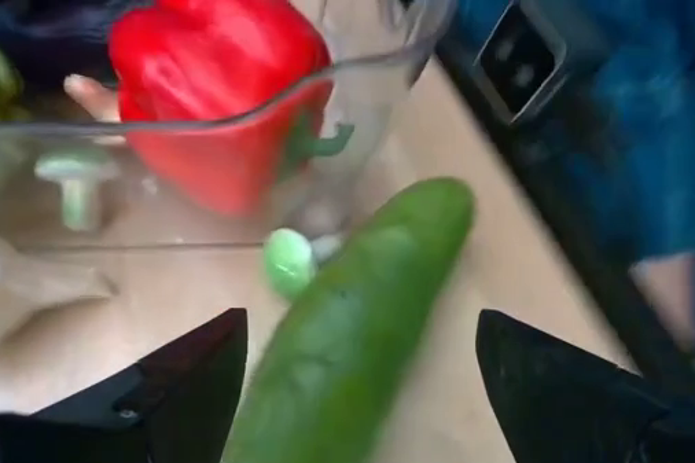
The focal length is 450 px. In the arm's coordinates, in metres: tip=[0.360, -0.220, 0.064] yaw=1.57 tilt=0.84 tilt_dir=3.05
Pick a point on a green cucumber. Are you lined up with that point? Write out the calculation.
Green cucumber: pixel (338, 356)
Going straight down, the gripper lands at: (348, 360)
Gap right in the image ≈ -0.003 m
Gap up in the image ≈ 0.001 m
Image right, in the arm's axes = (cos(yaw), sin(yaw)) = (cos(1.57), sin(1.57)) = (0.001, 1.000)
Image up, in the arm's axes = (-sin(yaw), cos(yaw)) = (-1.000, 0.001)
Move = gap right × image right + gap up × image up = -0.003 × (0.001, 1.000) + 0.001 × (-1.000, 0.001) = (-0.001, -0.003) m
Target = tip + move = (0.360, -0.220) + (-0.001, -0.003) = (0.359, -0.223) m
Length of the move = √((-0.001)² + (-0.003)²) = 0.003 m
Lined up (within 0.02 m)? 0.003 < 0.02, so yes
